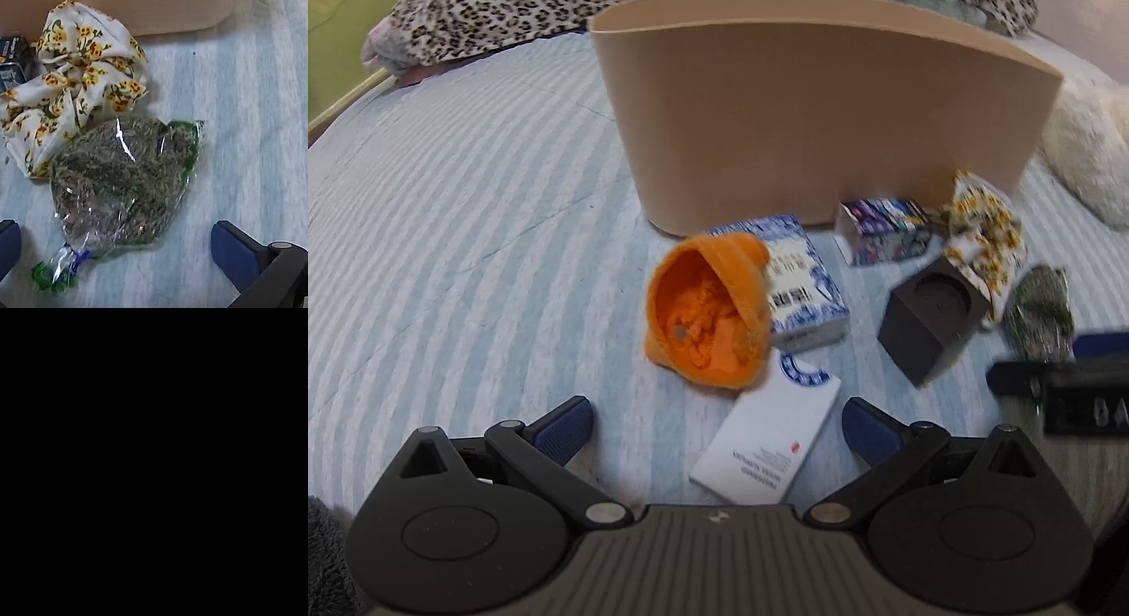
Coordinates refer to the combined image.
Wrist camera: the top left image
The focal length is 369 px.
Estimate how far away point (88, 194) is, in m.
0.147
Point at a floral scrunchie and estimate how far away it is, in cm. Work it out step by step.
Location: (79, 87)
Endpoints: (3, 132), (128, 30)
Size in pixels = sqrt((128 - 3)^2 + (132 - 30)^2) = 161 px
True size: about 7.8 cm
Distance from the camera = focal length * true size / size in pixels = 369 * 7.8 / 161 = 17.9 cm
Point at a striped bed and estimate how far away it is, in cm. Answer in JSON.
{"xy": [295, 141], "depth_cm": 17.5}
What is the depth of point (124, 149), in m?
0.145
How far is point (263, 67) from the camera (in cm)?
20.1
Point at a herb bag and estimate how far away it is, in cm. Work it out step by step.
Location: (122, 184)
Endpoints: (52, 193), (173, 215)
Size in pixels = sqrt((173 - 52)^2 + (215 - 193)^2) = 123 px
True size: about 5.1 cm
Distance from the camera = focal length * true size / size in pixels = 369 * 5.1 / 123 = 15.3 cm
